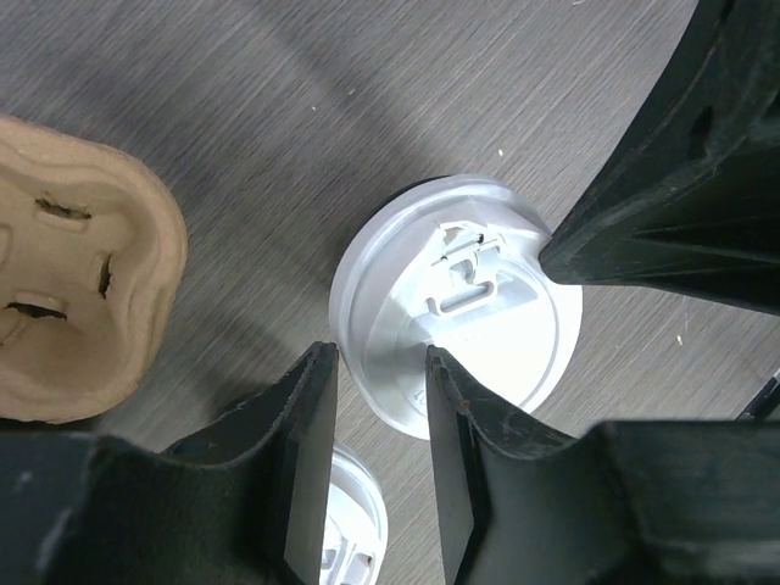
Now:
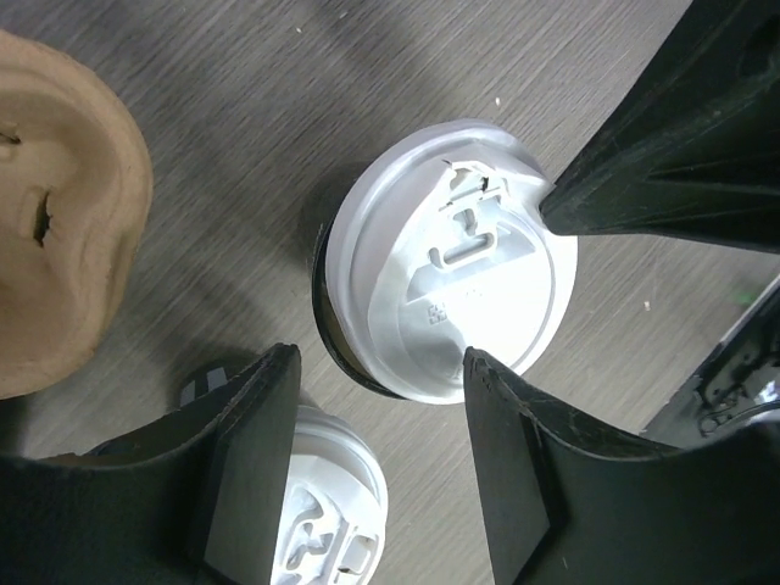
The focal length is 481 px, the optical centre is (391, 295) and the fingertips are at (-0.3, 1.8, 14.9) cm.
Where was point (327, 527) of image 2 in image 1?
[330, 543]
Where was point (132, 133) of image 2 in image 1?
[168, 207]
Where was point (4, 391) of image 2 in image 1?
[67, 415]
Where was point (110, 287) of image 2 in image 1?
[150, 330]
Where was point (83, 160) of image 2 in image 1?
[137, 228]
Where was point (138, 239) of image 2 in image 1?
[174, 290]
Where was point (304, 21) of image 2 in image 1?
[318, 100]
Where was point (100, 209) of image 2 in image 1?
[143, 267]
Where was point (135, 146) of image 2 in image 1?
[171, 217]
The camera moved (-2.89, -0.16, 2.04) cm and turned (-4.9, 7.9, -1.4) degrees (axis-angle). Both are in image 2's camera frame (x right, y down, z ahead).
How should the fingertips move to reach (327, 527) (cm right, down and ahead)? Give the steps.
Same point in image 1: (330, 543)
Lens distortion: small
Without the rotation = (330, 543) rotated by (4.9, -7.9, 1.4) degrees = (259, 497)
Disparity in x = 259 - 327 = -68 px
Pixels from centre = 259 - 391 = -132 px
Depth = (focal length * move right - pixels from centre * move ahead) / disparity = (481 * (-2.89) - (-132) * 2.04) / (-68) = (-1390.09 - (-269.28)) / (-68) = -1120.81 / (-68) = 16.5 cm
Right of the camera = (x - centre x) * depth / focal length = (327 - 391) * 16.5 / 481 = -2.2 cm
Down from the camera = (y - centre y) * depth / focal length = (527 - 295) * 16.5 / 481 = 8.0 cm
From the fingertips = (right, down, depth) - fingertips = (-2.2, 8.0, 16.5) - (-0.3, 1.8, 14.9) = (-1.9, 6.2, 1.6) cm
If I closed now, would that point be between the fingertips? no
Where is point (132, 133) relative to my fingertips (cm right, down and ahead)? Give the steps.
Same point in image 1: (168, 207)
Lens distortion: small
Without the rotation = (168, 207) rotated by (4.9, -7.9, 1.4) degrees = (78, 148)
Disparity in x = 78 - 132 = -54 px
Pixels from centre = 78 - 391 = -313 px
Depth = (focal length * move right - pixels from centre * move ahead) / disparity = (481 * (-2.89) - (-313) * 2.04) / (-54) = (-1390.09 - (-638.52)) / (-54) = -751.57 / (-54) = 13.9 cm
Right of the camera = (x - centre x) * depth / focal length = (132 - 391) * 13.9 / 481 = -7.5 cm
Down from the camera = (y - centre y) * depth / focal length = (133 - 295) * 13.9 / 481 = -4.7 cm
From the fingertips = (right, down, depth) - fingertips = (-7.5, -4.7, 13.9) - (-0.3, 1.8, 14.9) = (-7.2, -6.5, -1.0) cm
If I closed now, would that point be between the fingertips? no
